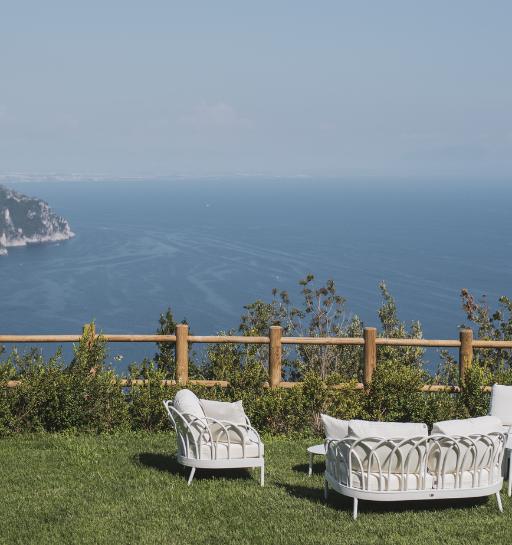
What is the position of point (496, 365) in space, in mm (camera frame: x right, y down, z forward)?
(6686, 2600, 16500)

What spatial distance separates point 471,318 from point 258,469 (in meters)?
13.7

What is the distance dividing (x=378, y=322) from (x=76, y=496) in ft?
210

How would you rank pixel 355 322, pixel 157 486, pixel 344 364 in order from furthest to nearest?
pixel 355 322 > pixel 344 364 > pixel 157 486

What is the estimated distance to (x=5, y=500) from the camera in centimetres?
523

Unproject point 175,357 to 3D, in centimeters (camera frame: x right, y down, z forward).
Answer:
(-112, 118, 825)

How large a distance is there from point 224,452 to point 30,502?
1770 mm

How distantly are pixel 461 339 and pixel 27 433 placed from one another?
577cm

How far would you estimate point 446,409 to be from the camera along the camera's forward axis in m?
7.75

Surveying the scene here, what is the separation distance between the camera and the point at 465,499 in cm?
534

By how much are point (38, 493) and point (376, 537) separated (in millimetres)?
3032

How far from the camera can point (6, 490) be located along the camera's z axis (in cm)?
550

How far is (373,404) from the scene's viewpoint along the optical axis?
7891 mm

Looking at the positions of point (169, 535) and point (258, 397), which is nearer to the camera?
point (169, 535)

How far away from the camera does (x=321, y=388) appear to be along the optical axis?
7855mm

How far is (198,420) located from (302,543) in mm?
1581

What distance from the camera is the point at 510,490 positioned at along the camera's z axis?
5543 mm

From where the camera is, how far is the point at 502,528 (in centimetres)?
477

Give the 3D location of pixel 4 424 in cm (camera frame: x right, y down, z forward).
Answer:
(-315, 190, 742)

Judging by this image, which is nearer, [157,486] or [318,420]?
[157,486]

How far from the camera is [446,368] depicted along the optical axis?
62.6 feet

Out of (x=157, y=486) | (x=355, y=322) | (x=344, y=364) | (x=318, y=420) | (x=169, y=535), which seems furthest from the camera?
(x=355, y=322)
